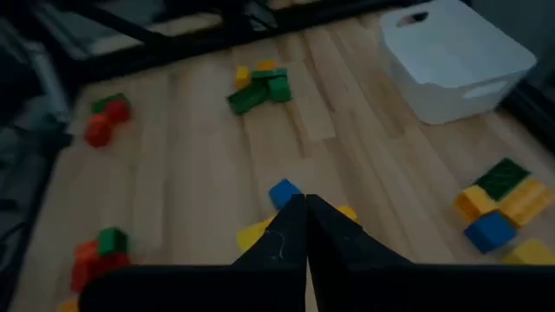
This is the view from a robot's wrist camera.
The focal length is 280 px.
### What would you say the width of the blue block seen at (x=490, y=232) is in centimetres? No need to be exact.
4cm

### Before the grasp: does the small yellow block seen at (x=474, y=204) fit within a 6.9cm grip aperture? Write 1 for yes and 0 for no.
1

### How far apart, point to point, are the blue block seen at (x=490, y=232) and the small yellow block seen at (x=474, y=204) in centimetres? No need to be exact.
3cm

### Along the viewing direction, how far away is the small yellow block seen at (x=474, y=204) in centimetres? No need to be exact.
31cm

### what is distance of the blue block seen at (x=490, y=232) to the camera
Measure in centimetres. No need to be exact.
29cm

